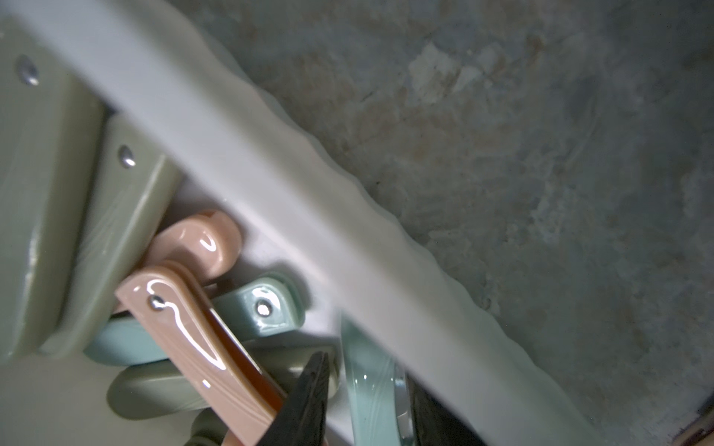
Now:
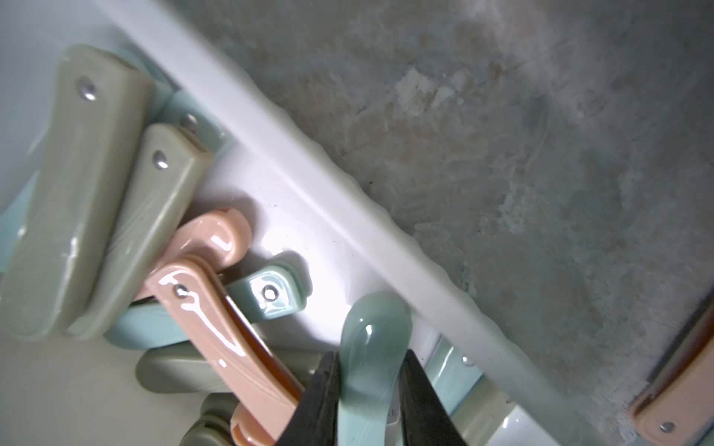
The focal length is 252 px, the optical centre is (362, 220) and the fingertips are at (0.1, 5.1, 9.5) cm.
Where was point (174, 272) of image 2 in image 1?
[150, 282]
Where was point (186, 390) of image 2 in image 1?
[164, 412]
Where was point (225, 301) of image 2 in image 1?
[208, 314]
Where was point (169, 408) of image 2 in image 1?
[153, 431]
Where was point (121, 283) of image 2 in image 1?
[94, 297]
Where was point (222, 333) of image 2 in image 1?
[205, 349]
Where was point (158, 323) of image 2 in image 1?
[139, 337]
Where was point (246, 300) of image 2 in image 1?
[238, 315]
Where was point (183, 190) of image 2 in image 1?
[156, 191]
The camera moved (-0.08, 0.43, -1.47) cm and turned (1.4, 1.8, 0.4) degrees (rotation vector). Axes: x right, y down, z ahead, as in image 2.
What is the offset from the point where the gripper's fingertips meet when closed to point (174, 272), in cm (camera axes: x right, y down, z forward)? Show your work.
Match in image 1: (150, 282)
Lens distortion: small
With the camera's turn undone = (150, 282) rotated by (-1.4, -1.8, -0.4) degrees = (135, 292)
Parallax in x = 135 - 174 = -39 px
Pixels from centre = 135 - 362 = -227 px
Depth = (focal length · move right - pixels from centre · move ahead) / parallax = (252 · (-0.08) - (-227) · (-1.47)) / (-39) = (-20.16 - 333.69) / (-39) = -353.85 / (-39) = 9.1 cm
Right of the camera = (x - centre x) · depth / focal length = (174 - 362) · 9.1 / 252 = -6.8 cm
Down from the camera = (y - centre y) · depth / focal length = (272 - 220) · 9.1 / 252 = 1.9 cm
From the fingertips = (right, down, depth) - fingertips = (-6.8, 1.9, 9.1) - (0.1, 5.1, 9.5) = (-6.9, -3.2, -0.4) cm
If I closed now, would that point be between the fingertips? no
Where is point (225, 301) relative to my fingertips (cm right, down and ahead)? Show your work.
Match in image 1: (208, 314)
Lens distortion: small
With the camera's turn undone = (208, 314) rotated by (-1.4, -1.8, -0.4) degrees = (196, 324)
Parallax in x = 196 - 225 = -29 px
Pixels from centre = 196 - 362 = -166 px
Depth = (focal length · move right - pixels from centre · move ahead) / parallax = (252 · (-0.08) - (-166) · (-1.47)) / (-29) = (-20.16 - 244.02) / (-29) = -264.18 / (-29) = 9.1 cm
Right of the camera ≈ -5.0 cm
Down from the camera ≈ 2.7 cm
From the fingertips = (right, down, depth) - fingertips = (-5.0, 2.7, 9.1) - (0.1, 5.1, 9.5) = (-5.1, -2.4, -0.4) cm
If I closed now, would that point be between the fingertips? no
